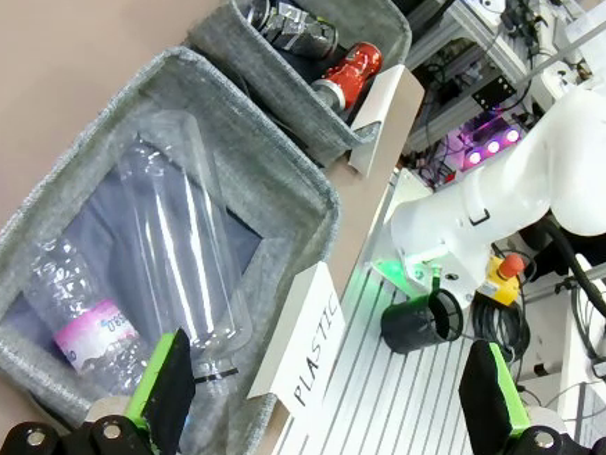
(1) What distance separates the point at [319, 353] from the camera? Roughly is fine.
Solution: That's 404 mm.
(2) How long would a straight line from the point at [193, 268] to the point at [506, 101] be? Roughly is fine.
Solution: Approximately 927 mm.
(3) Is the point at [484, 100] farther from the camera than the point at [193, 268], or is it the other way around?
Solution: The point at [484, 100] is further.
